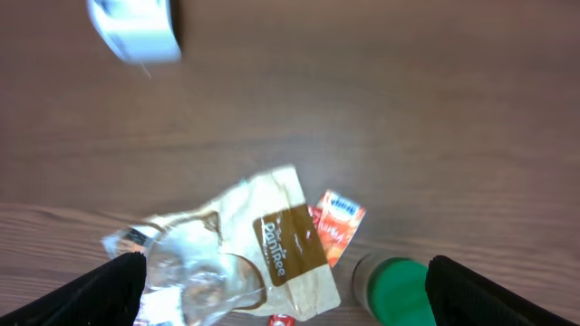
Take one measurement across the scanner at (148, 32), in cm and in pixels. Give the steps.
True span ~ 10.3 cm
Edges: (98, 32), (182, 32)
Span in pixels = 182 - 98 = 84 px
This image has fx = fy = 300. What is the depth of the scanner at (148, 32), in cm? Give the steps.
Distance from the camera = focal length * true span / span in pixels = 300 * 10.3 / 84 = 36.8 cm
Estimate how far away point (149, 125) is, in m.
0.381
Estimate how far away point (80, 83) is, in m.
0.395
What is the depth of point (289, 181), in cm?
32.2
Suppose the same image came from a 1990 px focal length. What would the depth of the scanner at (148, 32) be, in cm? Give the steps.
Distance from the camera = focal length * true span / span in pixels = 1990 * 10.3 / 84 = 244.0 cm
